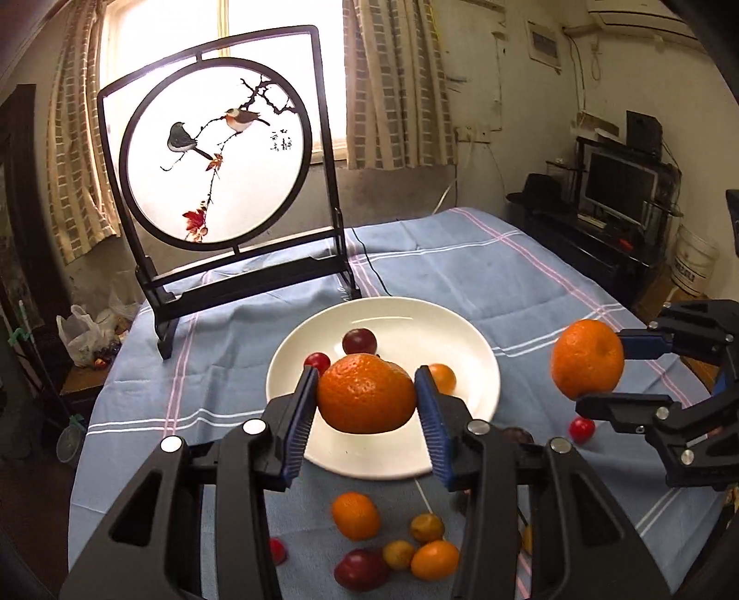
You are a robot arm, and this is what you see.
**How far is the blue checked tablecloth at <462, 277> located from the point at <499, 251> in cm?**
14 cm.

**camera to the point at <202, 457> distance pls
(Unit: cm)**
7 cm.

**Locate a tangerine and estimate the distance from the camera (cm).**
<356, 515>, 17 cm

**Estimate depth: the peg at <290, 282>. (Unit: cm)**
Peg not found.

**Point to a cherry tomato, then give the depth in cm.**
<581, 429>, 21 cm

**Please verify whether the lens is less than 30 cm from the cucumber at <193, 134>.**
Not in frame.

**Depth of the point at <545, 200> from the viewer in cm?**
103 cm.

